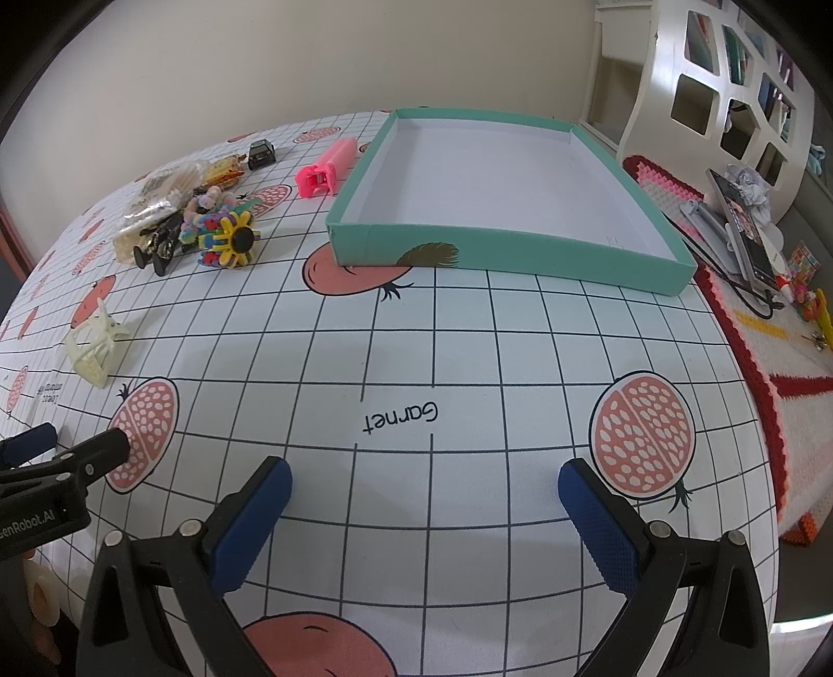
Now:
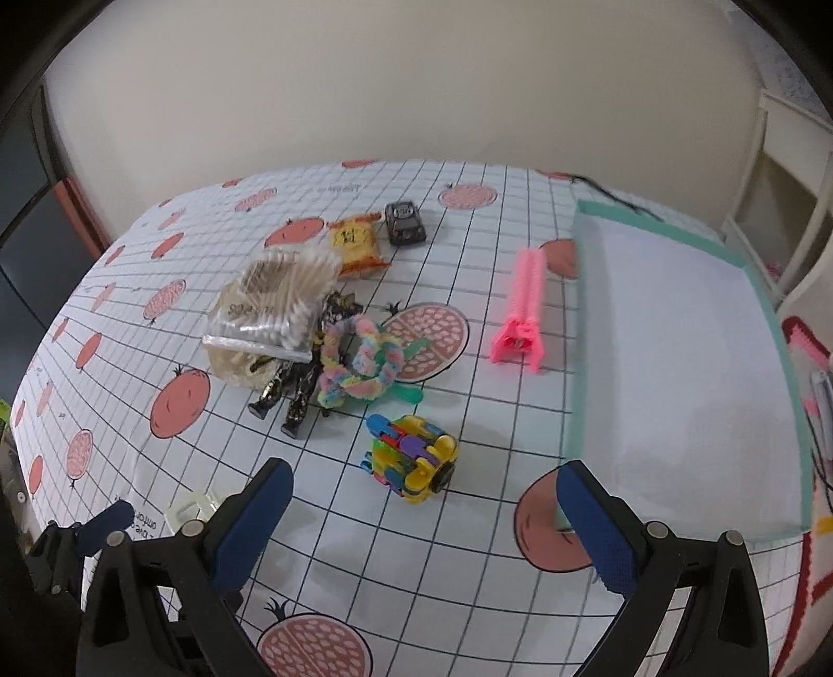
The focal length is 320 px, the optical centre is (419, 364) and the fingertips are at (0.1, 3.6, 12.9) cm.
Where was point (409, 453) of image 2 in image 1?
[218, 219]
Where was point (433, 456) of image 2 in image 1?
[233, 217]
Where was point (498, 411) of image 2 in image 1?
[302, 218]
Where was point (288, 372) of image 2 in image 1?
[162, 230]
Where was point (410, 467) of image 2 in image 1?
[218, 231]
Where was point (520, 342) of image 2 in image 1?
[319, 177]
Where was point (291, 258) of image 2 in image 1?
[173, 171]
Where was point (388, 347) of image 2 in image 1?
[226, 196]
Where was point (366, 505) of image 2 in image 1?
[199, 290]
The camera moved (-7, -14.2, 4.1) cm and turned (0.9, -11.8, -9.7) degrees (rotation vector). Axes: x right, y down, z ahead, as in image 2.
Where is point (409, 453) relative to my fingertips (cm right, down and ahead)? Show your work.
Same point in image 1: (218, 219)
Lens distortion: too large to triangulate
Depth ≈ 13.9 cm
Right of the camera = (x − centre x) × depth ÷ focal length = (409 − 419) × 13.9 ÷ 320 = -0.4 cm
Down from the camera = (y − centre y) × depth ÷ focal length = (453 − 364) × 13.9 ÷ 320 = 3.9 cm
From the fingertips = (right, down, depth) − fingertips = (-0.4, 3.9, 13.9) − (0.1, 3.6, 12.9) = (-0.5, 0.3, 1.0) cm
Between the fingers? maybe
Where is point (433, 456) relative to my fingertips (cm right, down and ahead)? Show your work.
Same point in image 1: (233, 217)
Lens distortion: too large to triangulate
Depth ≈ 13.9 cm
Right of the camera = (x − centre x) × depth ÷ focal length = (433 − 419) × 13.9 ÷ 320 = 0.6 cm
Down from the camera = (y − centre y) × depth ÷ focal length = (456 − 364) × 13.9 ÷ 320 = 4.0 cm
From the fingertips = (right, down, depth) − fingertips = (0.6, 4.0, 13.9) − (0.1, 3.6, 12.9) = (0.5, 0.4, 1.0) cm
Between the fingers? maybe
